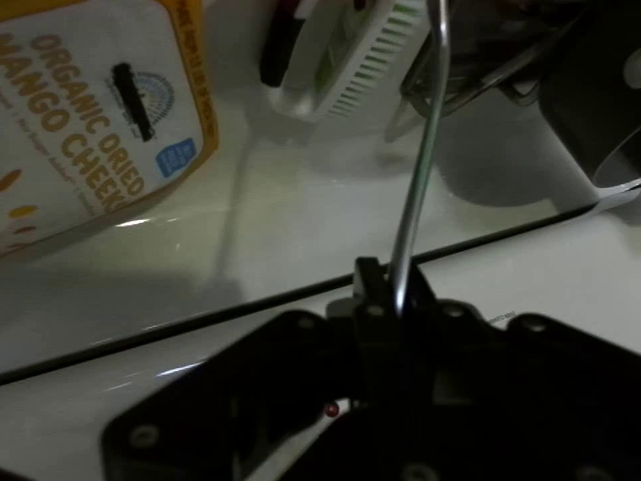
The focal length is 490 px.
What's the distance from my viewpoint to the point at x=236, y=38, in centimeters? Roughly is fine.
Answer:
26
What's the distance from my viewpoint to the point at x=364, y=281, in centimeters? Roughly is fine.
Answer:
15
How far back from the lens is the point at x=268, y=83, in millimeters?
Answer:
278
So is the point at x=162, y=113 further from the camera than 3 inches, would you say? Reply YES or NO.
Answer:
YES
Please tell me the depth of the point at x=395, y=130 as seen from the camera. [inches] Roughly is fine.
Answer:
16
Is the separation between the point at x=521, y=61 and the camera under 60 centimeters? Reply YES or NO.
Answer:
YES
